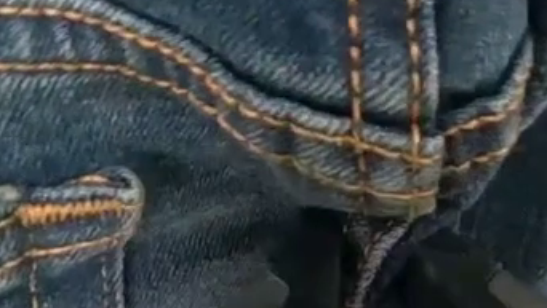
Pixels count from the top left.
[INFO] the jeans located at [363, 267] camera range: 0.087m.
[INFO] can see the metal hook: No.
